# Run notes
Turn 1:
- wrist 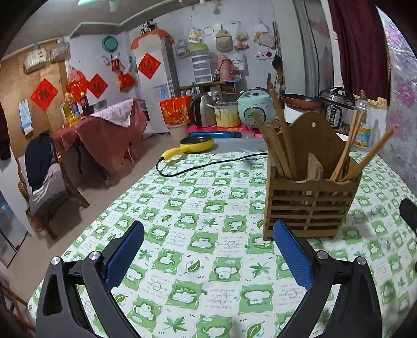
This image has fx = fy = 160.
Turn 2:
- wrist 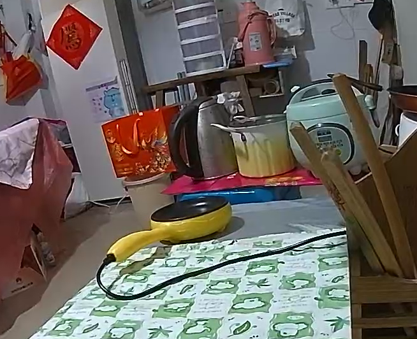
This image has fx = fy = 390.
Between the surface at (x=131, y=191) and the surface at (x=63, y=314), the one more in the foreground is the surface at (x=63, y=314).
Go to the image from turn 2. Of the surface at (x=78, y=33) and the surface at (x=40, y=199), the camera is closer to the surface at (x=40, y=199).
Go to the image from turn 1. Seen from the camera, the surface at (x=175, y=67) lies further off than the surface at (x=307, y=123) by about 188.2 centimetres.
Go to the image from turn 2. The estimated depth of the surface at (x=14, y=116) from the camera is 275.2 centimetres.
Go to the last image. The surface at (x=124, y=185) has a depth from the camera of 206.7 centimetres.
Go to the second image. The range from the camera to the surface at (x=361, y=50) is 220.2 centimetres.
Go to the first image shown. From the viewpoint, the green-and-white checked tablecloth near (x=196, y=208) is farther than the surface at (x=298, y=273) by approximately 26.9 centimetres.
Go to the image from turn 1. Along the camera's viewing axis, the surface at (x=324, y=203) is 18.5 centimetres out.
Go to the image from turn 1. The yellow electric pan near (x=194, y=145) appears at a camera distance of 63.3 centimetres.
